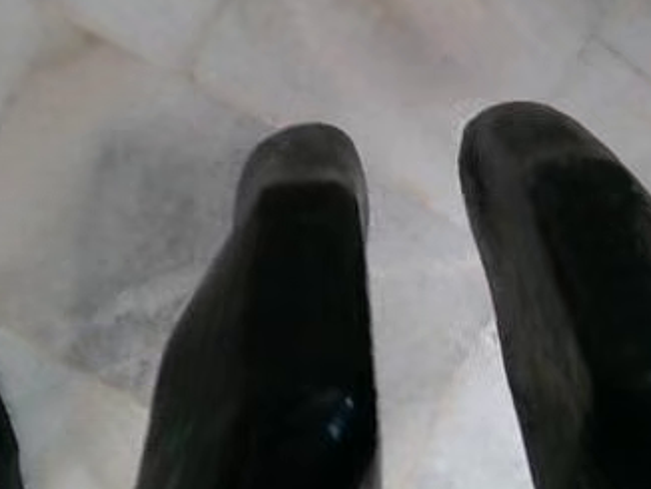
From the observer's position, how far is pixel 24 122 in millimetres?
661

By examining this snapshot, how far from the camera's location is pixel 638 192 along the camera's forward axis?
73mm

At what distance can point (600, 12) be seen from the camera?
0.656m

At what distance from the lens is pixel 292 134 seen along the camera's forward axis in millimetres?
88

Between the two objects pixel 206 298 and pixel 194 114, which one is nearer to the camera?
pixel 206 298

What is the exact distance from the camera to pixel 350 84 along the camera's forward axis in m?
0.658

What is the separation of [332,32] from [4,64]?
27.3 centimetres

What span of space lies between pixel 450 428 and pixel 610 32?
0.347 metres

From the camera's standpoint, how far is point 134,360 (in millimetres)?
663

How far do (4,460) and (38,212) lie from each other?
19.3cm

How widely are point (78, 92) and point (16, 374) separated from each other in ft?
0.762

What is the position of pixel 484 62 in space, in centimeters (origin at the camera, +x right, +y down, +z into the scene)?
(13.1, -14.9, 65.7)

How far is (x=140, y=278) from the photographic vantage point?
0.662m

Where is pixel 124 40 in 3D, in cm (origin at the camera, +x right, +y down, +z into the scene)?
(-16.7, -16.9, 65.9)

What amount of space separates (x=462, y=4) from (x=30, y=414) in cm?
48.2

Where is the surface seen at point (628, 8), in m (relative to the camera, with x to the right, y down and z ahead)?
(0.251, -0.195, 0.656)

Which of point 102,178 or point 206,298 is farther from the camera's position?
point 102,178

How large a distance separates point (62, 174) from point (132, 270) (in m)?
0.098

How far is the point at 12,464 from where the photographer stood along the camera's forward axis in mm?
662

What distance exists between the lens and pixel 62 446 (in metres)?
0.665

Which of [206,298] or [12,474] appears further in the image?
[12,474]
